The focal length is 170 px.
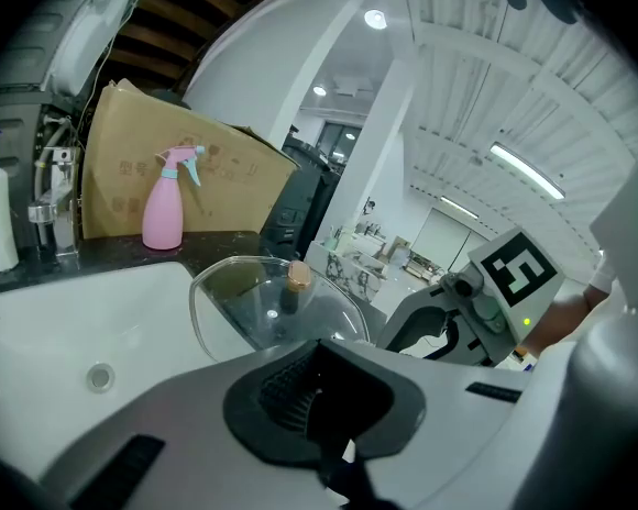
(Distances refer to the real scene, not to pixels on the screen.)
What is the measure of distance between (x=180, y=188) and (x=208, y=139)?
0.122 meters

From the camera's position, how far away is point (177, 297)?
0.654 ft

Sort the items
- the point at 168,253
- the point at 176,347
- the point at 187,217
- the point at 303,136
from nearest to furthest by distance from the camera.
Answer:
the point at 176,347 < the point at 168,253 < the point at 187,217 < the point at 303,136

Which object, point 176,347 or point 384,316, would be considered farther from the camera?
point 384,316

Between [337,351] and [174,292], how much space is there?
10.30 inches

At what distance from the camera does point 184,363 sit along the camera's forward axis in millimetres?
125

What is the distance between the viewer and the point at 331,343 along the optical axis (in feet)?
0.310

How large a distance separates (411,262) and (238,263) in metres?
5.245

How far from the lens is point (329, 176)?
1.517m

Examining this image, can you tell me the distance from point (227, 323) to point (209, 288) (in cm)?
7.6

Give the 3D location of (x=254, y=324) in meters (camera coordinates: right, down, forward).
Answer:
(-0.090, 0.098, 0.213)

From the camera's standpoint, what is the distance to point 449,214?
413.5 cm

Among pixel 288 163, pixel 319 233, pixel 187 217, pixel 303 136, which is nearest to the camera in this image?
pixel 187 217

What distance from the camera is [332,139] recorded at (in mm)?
5187

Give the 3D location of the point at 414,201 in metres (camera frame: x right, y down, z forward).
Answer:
(2.895, -1.635, 4.592)

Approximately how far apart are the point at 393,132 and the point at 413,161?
2.829 metres

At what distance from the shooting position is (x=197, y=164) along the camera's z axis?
0.934ft

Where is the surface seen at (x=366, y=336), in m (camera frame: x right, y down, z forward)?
(0.088, 0.148, 0.277)

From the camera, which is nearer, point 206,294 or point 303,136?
point 206,294

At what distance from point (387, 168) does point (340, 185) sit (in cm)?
357.3

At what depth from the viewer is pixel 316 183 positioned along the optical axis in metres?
1.283

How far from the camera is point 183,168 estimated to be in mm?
266
